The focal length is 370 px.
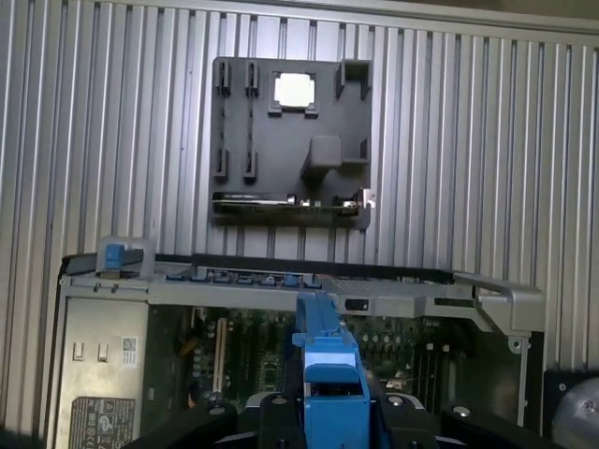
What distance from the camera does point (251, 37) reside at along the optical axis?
48.0 cm

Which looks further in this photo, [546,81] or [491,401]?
[546,81]

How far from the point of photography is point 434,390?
1.523ft

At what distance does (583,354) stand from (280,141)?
1.637ft

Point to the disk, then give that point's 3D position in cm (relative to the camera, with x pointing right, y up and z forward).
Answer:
(327, 374), at (0.8, -4.3, 10.9)

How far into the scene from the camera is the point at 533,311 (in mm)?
320

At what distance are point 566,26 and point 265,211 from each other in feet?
1.619

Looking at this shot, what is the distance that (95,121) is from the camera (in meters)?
0.462

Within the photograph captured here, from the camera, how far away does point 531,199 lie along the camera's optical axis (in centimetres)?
49.5

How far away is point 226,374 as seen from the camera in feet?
1.466

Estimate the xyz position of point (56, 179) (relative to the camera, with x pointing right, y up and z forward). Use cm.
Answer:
(-30.6, 6.3, 46.1)

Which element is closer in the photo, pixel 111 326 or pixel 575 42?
pixel 111 326

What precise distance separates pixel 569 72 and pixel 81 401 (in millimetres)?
697

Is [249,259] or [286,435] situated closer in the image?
[286,435]

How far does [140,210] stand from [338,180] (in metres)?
0.252

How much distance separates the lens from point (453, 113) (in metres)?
0.493

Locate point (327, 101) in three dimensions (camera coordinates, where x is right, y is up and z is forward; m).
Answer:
(0.036, 0.164, 0.473)

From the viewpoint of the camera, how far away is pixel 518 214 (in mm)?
493
